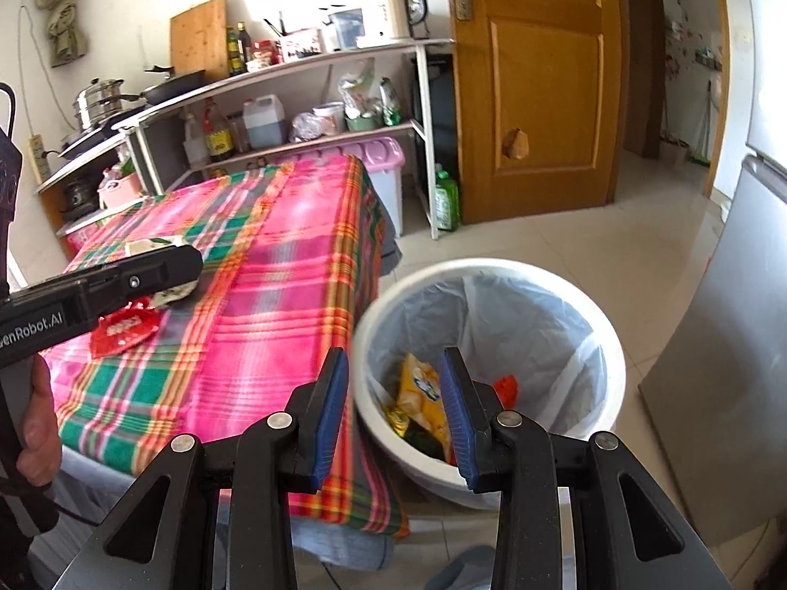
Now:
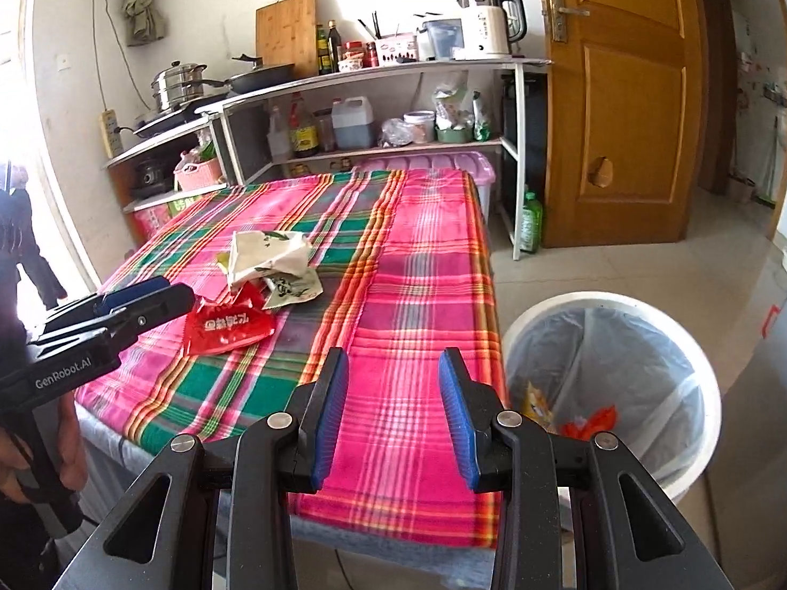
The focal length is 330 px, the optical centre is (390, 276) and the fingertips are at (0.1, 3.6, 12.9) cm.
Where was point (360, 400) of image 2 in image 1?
[214, 380]
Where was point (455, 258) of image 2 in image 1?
[318, 241]
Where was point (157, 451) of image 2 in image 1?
[76, 446]
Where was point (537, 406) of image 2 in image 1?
[423, 380]
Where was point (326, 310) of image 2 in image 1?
[199, 304]
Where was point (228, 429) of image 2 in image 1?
[120, 417]
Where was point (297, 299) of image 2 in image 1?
[175, 297]
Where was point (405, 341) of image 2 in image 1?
[258, 324]
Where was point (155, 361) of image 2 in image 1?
[72, 368]
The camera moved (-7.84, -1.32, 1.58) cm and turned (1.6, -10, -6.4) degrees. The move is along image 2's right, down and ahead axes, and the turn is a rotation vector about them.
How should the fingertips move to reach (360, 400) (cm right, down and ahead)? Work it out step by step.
Match in image 1: (214, 380)
Lens distortion: too large to triangulate
Depth by eye: about 21.0 cm
Right of the camera: about -2.0 cm
Down from the camera: about 8.3 cm
Offset = (right, down, depth) - fingertips = (-2.0, 8.3, 21.0) - (0.1, 3.6, 12.9) = (-2.1, 4.7, 8.1) cm
Between the fingers? no
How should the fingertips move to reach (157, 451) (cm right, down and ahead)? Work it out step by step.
Match in image 1: (76, 446)
Lens distortion: too large to triangulate
Depth by eye: about 16.8 cm
Right of the camera: about -16.8 cm
Down from the camera: about 12.6 cm
Offset = (right, down, depth) - fingertips = (-16.8, 12.6, 16.8) - (0.1, 3.6, 12.9) = (-16.9, 9.0, 3.9) cm
Between the fingers? no
